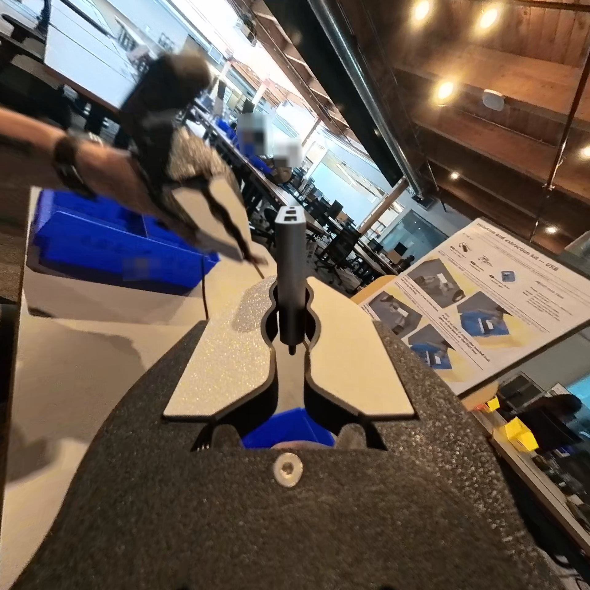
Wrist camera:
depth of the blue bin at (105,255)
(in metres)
0.448 m
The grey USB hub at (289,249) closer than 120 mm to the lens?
Yep
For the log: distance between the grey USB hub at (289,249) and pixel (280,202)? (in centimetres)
278.5 cm
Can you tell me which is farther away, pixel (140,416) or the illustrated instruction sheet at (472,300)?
The illustrated instruction sheet at (472,300)
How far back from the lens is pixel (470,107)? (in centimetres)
381.6 cm
